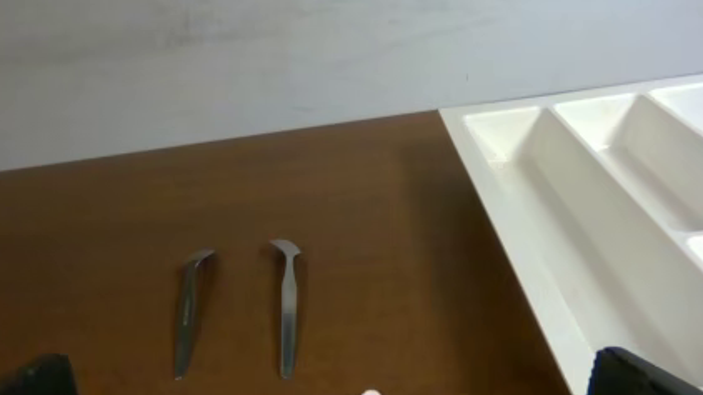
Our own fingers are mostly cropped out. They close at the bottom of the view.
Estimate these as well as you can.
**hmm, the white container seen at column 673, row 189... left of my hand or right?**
right

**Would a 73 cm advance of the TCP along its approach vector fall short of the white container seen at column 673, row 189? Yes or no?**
no

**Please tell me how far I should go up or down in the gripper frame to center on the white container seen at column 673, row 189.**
down 10.9 cm

